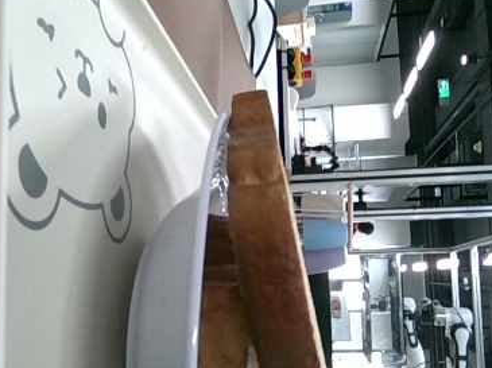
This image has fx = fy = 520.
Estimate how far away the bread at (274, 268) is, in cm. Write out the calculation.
Actual size ≈ 2.1 cm
Endpoints: (239, 276), (303, 263)
Size in the image = sqrt((303 - 239)^2 + (276 - 263)^2) = 65 px
Depth = focal length * actual size / size in the image = 520 * 2.1 / 65 = 16.8 cm
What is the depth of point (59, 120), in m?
0.180
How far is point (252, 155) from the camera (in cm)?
17.8
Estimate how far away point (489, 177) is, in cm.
131.5
